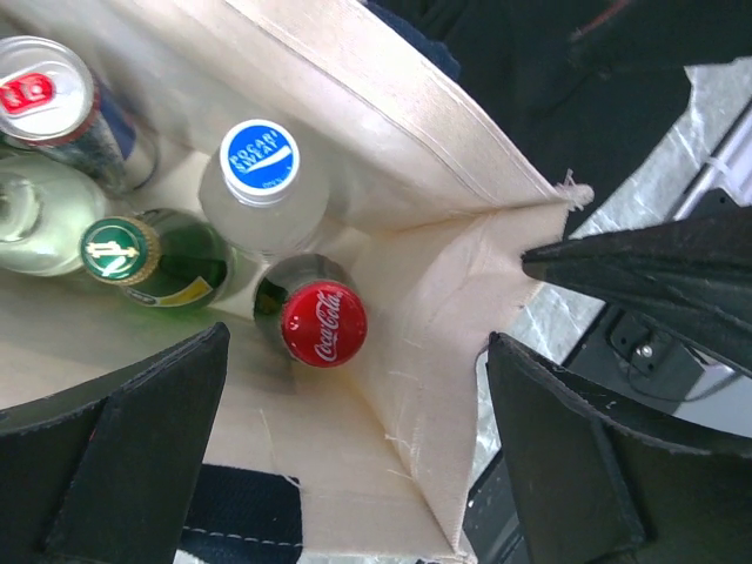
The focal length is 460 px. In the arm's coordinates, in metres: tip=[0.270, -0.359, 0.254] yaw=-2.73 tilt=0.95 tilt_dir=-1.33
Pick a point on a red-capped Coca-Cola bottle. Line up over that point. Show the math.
Red-capped Coca-Cola bottle: pixel (323, 323)
Spot straight below the gripper: (356, 339)
Error right in the picture: about -0.012 m
Error up in the picture: about 0.005 m
Picture right, in the arm's axes = (cos(yaw), sin(yaw)) = (cos(-2.73), sin(-2.73)) = (-0.916, -0.400)
Picture up, in the arm's axes = (-sin(yaw), cos(yaw)) = (0.400, -0.916)
Move = error right * picture right + error up * picture up = -0.012 * (-0.916, -0.400) + 0.005 * (0.400, -0.916) = (0.013, 0.000) m
New position = tip + move = (0.270, -0.359) + (0.013, 0.000) = (0.283, -0.359) m
Length of the move = sqrt(0.013^2 + 0.000^2) = 0.013 m
Lined up before the move (within 0.02 m)? 0.013 < 0.02, so yes
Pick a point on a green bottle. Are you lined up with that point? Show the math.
Green bottle: pixel (118, 250)
Spot straight below the gripper: (356, 339)
Error right in the picture: about -0.088 m
Error up in the picture: about 0.032 m
Picture right, in the arm's axes = (cos(yaw), sin(yaw)) = (cos(-2.73), sin(-2.73)) = (-0.916, -0.400)
Picture up, in the arm's axes = (-sin(yaw), cos(yaw)) = (0.400, -0.916)
Move = error right * picture right + error up * picture up = -0.088 * (-0.916, -0.400) + 0.032 * (0.400, -0.916) = (0.093, 0.006) m
New position = tip + move = (0.270, -0.359) + (0.093, 0.006) = (0.363, -0.353) m
Length of the move = sqrt(0.093^2 + 0.006^2) = 0.093 m
Lined up (within 0.02 m)? 0.093 >= 0.02, so no
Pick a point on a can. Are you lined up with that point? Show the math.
Can: pixel (41, 84)
Spot straight below the gripper: (356, 339)
Error right in the picture: about -0.141 m
Error up in the picture: about 0.118 m
Picture right, in the arm's axes = (cos(yaw), sin(yaw)) = (cos(-2.73), sin(-2.73)) = (-0.916, -0.400)
Picture up, in the arm's axes = (-sin(yaw), cos(yaw)) = (0.400, -0.916)
Move = error right * picture right + error up * picture up = -0.141 * (-0.916, -0.400) + 0.118 * (0.400, -0.916) = (0.176, -0.052) m
New position = tip + move = (0.270, -0.359) + (0.176, -0.052) = (0.446, -0.411) m
Length of the move = sqrt(0.176^2 + (-0.052)^2) = 0.184 m
Lined up (within 0.02 m)? 0.184 >= 0.02, so no
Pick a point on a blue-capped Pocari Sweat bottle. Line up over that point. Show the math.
Blue-capped Pocari Sweat bottle: pixel (261, 158)
Spot straight below the gripper: (356, 339)
Error right in the picture: about -0.033 m
Error up in the picture: about 0.065 m
Picture right, in the arm's axes = (cos(yaw), sin(yaw)) = (cos(-2.73), sin(-2.73)) = (-0.916, -0.400)
Picture up, in the arm's axes = (-sin(yaw), cos(yaw)) = (0.400, -0.916)
Move = error right * picture right + error up * picture up = -0.033 * (-0.916, -0.400) + 0.065 * (0.400, -0.916) = (0.056, -0.046) m
New position = tip + move = (0.270, -0.359) + (0.056, -0.046) = (0.326, -0.405) m
Length of the move = sqrt(0.056^2 + (-0.046)^2) = 0.072 m
Lined up before the move (within 0.02 m)? 0.072 >= 0.02, so no
